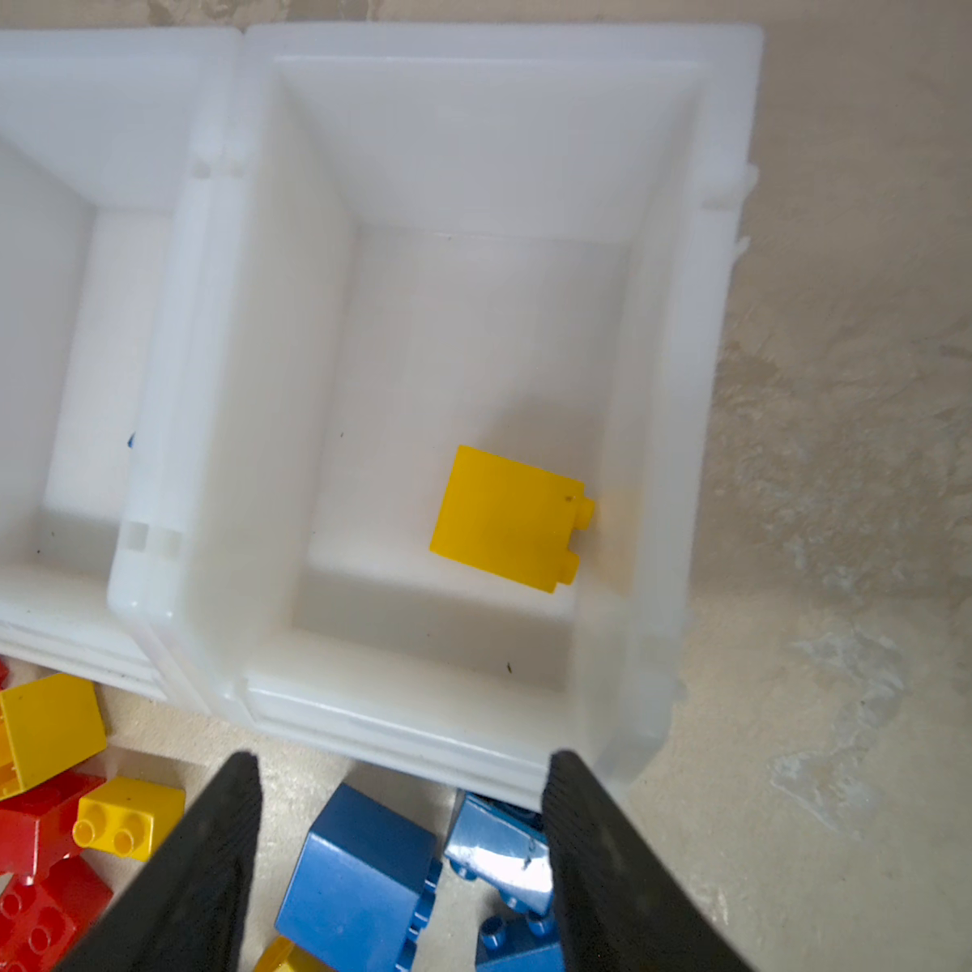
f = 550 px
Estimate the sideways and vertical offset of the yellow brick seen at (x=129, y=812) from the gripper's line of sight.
0.098 m to the left, then 0.103 m down.
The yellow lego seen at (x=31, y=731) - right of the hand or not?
No.
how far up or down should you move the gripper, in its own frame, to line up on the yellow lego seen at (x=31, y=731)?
0.073 m down.
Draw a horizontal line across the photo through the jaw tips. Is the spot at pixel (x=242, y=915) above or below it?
Below.
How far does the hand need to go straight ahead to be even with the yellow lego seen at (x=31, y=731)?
~0.073 m.
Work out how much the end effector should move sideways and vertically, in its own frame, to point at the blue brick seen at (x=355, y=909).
0.013 m to the left, then 0.097 m down.
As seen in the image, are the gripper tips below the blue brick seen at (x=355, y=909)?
No.
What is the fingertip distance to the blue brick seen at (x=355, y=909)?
~0.103 m.
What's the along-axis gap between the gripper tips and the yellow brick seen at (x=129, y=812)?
~0.066 m.
